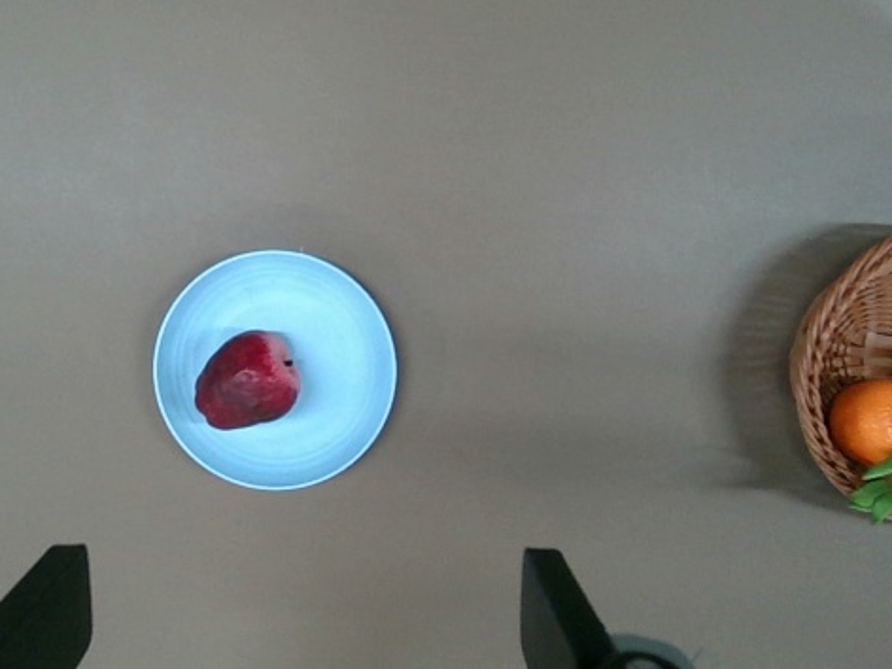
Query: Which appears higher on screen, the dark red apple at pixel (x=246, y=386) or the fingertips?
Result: the dark red apple at pixel (x=246, y=386)
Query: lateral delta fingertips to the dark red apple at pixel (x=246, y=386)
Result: left by 71 mm
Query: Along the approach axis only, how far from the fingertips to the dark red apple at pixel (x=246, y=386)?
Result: about 394 mm
